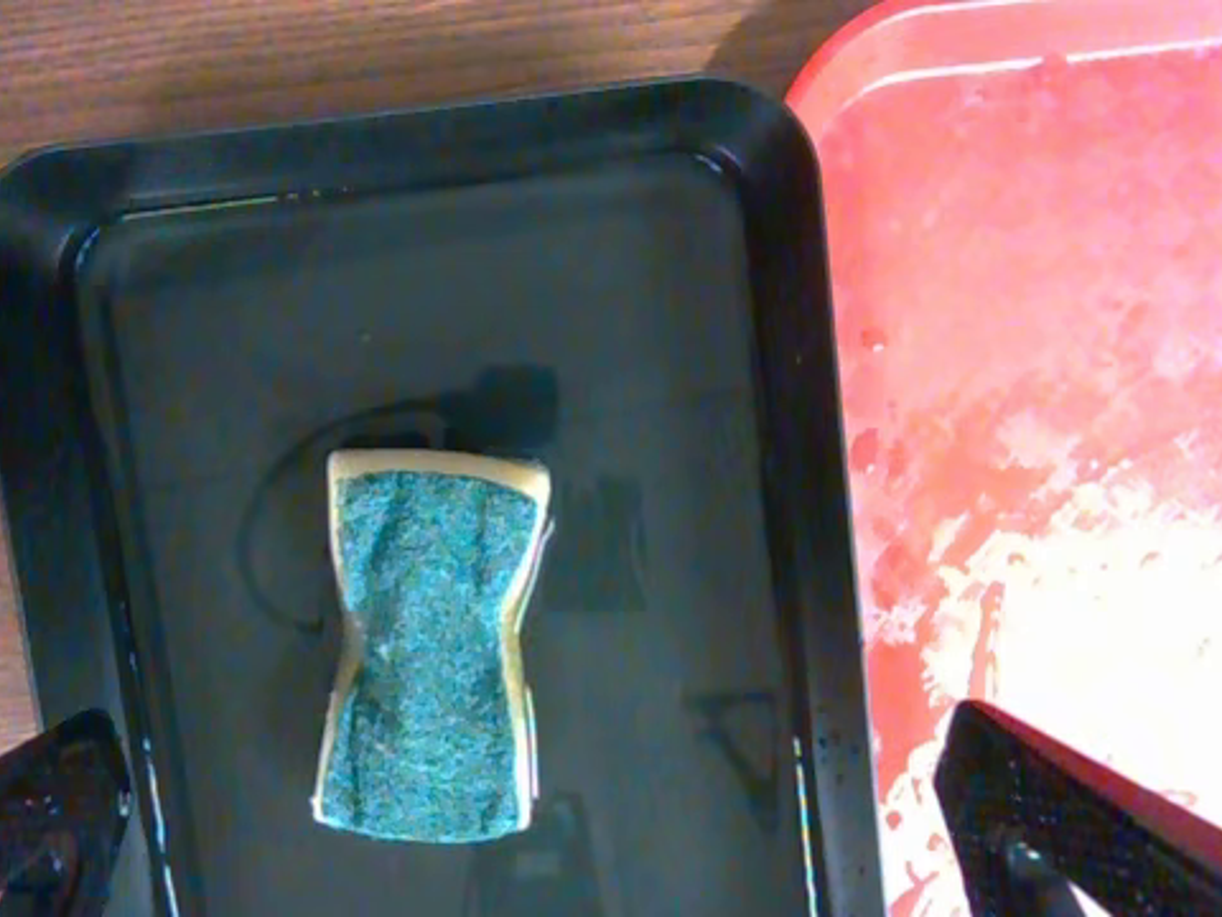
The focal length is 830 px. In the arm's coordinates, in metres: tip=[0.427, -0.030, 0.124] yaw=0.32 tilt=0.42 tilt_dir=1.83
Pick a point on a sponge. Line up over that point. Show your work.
Sponge: pixel (439, 513)
Spot straight below the gripper: (524, 582)
Offset right in the image ~ -0.020 m
Offset up in the image ~ 0.017 m
Image right, in the arm's axes = (cos(yaw), sin(yaw)) = (cos(0.32), sin(0.32)) = (0.949, 0.315)
Image up, in the arm's axes = (-sin(yaw), cos(yaw)) = (-0.315, 0.949)
Move = offset right * image right + offset up * image up = -0.020 * (0.949, 0.315) + 0.017 * (-0.315, 0.949) = (-0.024, 0.010) m
New position = tip + move = (0.427, -0.030) + (-0.024, 0.010) = (0.403, -0.020) m
Length of the move = sqrt((-0.024)**2 + 0.010**2) = 0.026 m
Lined up already (within 0.02 m)? 0.026 >= 0.02, so no
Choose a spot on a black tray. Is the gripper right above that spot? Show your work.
Black tray: pixel (505, 278)
Spot straight below the gripper: (524, 582)
Offset right in the image ~ -0.005 m
Offset up in the image ~ 0.077 m
Image right, in the arm's axes = (cos(yaw), sin(yaw)) = (cos(0.32), sin(0.32)) = (0.949, 0.315)
Image up, in the arm's axes = (-sin(yaw), cos(yaw)) = (-0.315, 0.949)
Move = offset right * image right + offset up * image up = -0.005 * (0.949, 0.315) + 0.077 * (-0.315, 0.949) = (-0.029, 0.071) m
New position = tip + move = (0.427, -0.030) + (-0.029, 0.071) = (0.398, 0.041) m
Length of the move = sqrt((-0.029)**2 + 0.071**2) = 0.077 m
Lined up (within 0.02 m)? 0.077 >= 0.02, so no
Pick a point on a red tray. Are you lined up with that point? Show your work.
Red tray: pixel (1088, 149)
Spot straight below the gripper: (524, 582)
Offset right in the image ~ 0.156 m
Offset up in the image ~ 0.116 m
Image right, in the arm's axes = (cos(yaw), sin(yaw)) = (cos(0.32), sin(0.32)) = (0.949, 0.315)
Image up, in the arm's axes = (-sin(yaw), cos(yaw)) = (-0.315, 0.949)
Move = offset right * image right + offset up * image up = 0.156 * (0.949, 0.315) + 0.116 * (-0.315, 0.949) = (0.112, 0.159) m
New position = tip + move = (0.427, -0.030) + (0.112, 0.159) = (0.539, 0.129) m
Length of the move = sqrt(0.112**2 + 0.159**2) = 0.194 m
Lined up (within 0.02 m)? 0.194 >= 0.02, so no
